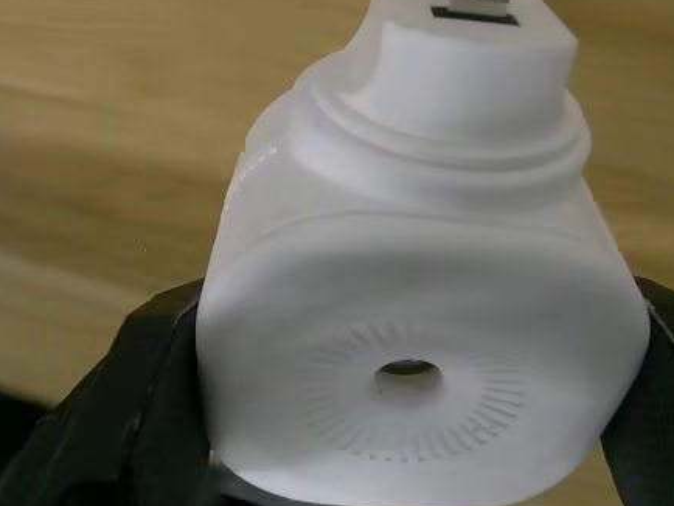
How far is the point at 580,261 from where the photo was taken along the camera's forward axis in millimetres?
65

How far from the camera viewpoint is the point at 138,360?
0.07m

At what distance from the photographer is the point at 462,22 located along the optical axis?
0.209 ft

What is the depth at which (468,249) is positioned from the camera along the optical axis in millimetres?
63

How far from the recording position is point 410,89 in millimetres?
62

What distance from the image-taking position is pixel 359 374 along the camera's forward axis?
0.247ft

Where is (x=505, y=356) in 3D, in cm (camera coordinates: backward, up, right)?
(-7.2, -1.2, 2.0)

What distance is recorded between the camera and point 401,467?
0.287ft

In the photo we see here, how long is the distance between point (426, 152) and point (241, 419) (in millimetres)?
43

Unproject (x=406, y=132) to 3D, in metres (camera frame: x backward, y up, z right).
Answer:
(-0.064, 0.013, 0.007)

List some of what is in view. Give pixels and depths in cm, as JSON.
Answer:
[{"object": "heater", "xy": [421, 318], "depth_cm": 6.8}]

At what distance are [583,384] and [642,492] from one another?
0.054ft

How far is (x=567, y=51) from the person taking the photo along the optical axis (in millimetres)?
63

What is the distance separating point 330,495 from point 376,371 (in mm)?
24
